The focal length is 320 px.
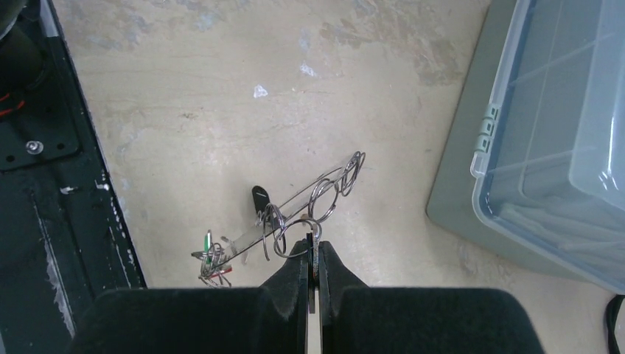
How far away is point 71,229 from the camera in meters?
0.30

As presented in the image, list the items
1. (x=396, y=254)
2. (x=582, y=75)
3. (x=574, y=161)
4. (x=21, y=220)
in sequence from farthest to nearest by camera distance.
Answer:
(x=396, y=254) > (x=21, y=220) > (x=582, y=75) > (x=574, y=161)

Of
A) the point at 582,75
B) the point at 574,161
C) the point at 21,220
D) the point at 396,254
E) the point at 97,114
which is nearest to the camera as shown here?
the point at 574,161

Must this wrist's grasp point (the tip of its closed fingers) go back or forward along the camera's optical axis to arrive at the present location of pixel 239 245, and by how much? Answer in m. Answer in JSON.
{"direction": "forward", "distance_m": 0.192}

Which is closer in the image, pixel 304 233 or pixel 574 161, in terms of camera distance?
pixel 574 161

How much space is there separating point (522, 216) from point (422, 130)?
0.19m

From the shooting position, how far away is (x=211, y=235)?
1.095 feet

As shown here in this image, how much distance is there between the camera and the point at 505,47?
0.36 m

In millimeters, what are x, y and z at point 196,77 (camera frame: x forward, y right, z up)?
(366, -140, 120)

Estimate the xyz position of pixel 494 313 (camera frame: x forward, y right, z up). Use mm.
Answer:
(32, 18, -13)

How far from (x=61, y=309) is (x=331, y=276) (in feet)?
1.03

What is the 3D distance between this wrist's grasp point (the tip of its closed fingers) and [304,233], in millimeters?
219

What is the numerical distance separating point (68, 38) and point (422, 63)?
1.430ft

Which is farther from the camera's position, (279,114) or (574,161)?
(279,114)

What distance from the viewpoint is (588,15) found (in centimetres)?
29.4

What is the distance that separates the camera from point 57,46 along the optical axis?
1.083 feet

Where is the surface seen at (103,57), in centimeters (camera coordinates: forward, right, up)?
(34.3, -23.3, 13.4)

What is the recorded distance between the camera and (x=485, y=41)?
0.46 m

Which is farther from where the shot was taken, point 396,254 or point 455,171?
point 396,254

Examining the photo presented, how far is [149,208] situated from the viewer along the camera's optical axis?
12.83 inches

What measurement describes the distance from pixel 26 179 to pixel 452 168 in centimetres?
44.0

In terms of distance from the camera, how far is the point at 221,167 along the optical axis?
35.3cm

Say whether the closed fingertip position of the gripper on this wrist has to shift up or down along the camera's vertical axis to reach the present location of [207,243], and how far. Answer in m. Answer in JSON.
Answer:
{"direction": "down", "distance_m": 0.037}

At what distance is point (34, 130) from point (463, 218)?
17.20 inches

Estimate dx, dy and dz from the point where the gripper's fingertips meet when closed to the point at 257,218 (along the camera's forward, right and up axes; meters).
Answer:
(0.202, -0.065, -0.015)

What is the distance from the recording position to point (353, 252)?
1.232 feet

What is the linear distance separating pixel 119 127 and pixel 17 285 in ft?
0.55
